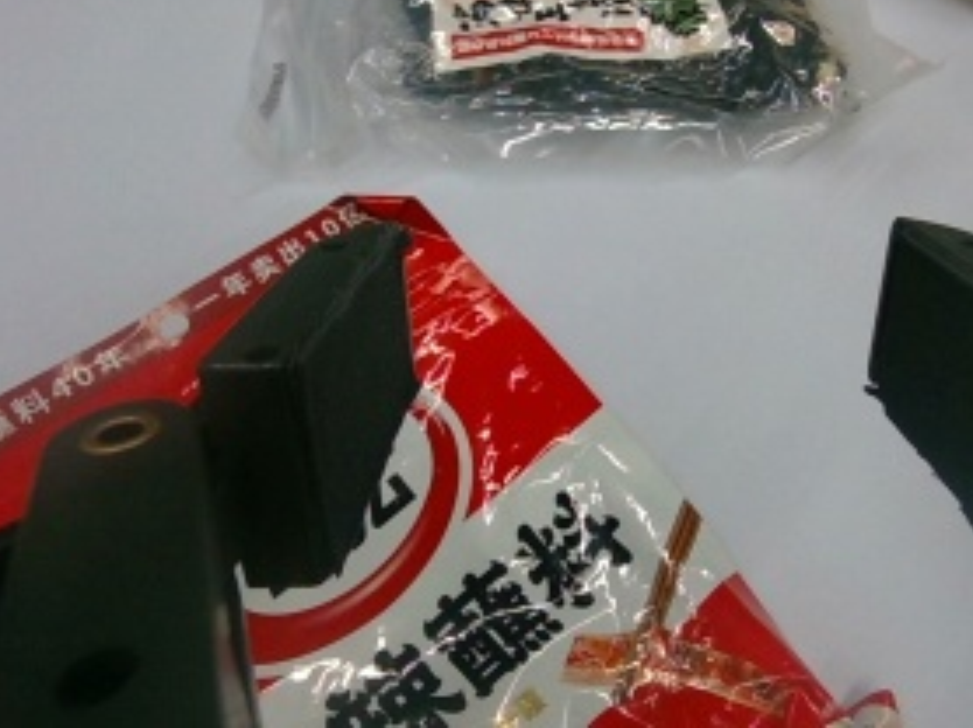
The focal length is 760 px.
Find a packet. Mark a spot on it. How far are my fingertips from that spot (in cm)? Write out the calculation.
Where the fingertips would meet: at (627, 275), depth ≈ 10.8 cm
Packet: at (516, 33), depth ≈ 30.6 cm
Ahead = object depth - fingertip depth = 30.6 - 10.8 = 19.8 cm
Right of the fingertips ≈ -3.6 cm
Down from the fingertips ≈ -10.6 cm
Straight-line distance = √(ahead² + right² + down²) = √(19.8² + (-3.6)² + (-10.6)²) = 22.7 cm
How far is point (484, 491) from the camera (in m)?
0.202
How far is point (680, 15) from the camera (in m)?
0.317
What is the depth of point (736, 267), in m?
0.273
